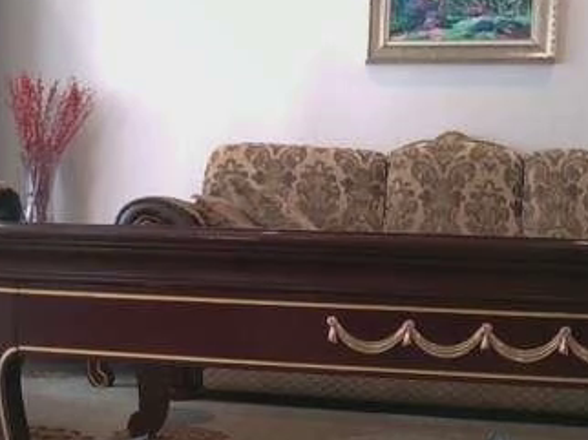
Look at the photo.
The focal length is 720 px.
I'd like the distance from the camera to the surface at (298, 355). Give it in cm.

105.2 centimeters.

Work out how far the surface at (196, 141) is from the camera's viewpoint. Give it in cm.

Roughly 332.3 centimeters.

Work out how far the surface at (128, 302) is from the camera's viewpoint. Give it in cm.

Depth: 109.1 centimeters.

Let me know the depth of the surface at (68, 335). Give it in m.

Looks like 1.105 meters.

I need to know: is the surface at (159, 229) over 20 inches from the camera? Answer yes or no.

yes

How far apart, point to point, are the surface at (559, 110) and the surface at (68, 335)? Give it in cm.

Estimated: 254.7 centimeters.

